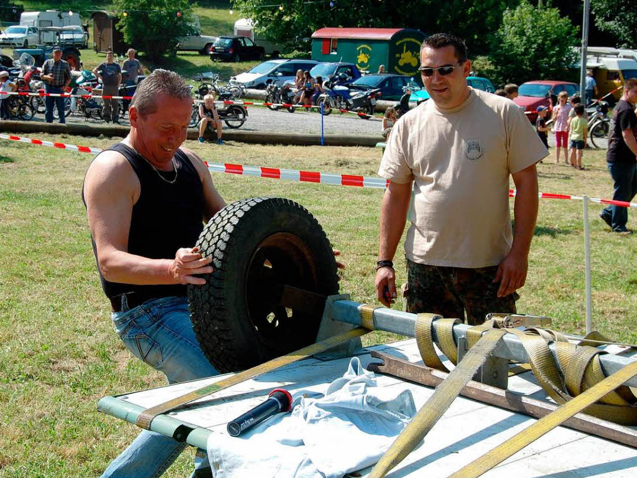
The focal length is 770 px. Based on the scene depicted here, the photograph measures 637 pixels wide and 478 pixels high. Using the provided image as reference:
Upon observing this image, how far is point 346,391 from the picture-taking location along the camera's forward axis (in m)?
2.17

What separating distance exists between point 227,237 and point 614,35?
50941 mm

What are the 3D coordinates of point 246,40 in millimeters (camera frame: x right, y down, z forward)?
(-4307, -11774, 45625)

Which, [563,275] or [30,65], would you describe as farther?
[30,65]

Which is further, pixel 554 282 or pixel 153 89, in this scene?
pixel 554 282

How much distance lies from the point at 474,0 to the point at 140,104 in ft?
142

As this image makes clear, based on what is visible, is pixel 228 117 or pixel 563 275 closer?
pixel 563 275

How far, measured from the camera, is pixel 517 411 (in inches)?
86.7

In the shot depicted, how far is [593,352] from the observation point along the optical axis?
2.17 m

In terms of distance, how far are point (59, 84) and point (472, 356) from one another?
18323mm

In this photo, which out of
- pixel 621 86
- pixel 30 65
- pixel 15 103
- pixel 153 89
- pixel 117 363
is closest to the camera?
pixel 153 89

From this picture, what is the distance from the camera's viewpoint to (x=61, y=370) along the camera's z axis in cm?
486

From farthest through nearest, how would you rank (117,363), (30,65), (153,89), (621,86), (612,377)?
(621,86) > (30,65) > (117,363) > (153,89) > (612,377)

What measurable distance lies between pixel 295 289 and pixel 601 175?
46.7 ft

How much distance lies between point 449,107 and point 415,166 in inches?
12.6

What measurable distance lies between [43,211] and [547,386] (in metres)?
8.68

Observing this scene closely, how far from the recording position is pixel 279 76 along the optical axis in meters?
30.5

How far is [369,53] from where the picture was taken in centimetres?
3519

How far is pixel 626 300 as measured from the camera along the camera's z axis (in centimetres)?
669

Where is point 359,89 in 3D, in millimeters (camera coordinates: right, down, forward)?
(1455, -5321, 27422)

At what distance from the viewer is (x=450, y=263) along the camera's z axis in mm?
3650

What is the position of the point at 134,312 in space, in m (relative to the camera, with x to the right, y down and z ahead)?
(-0.70, 0.28, 2.90)

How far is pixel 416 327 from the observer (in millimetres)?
2537
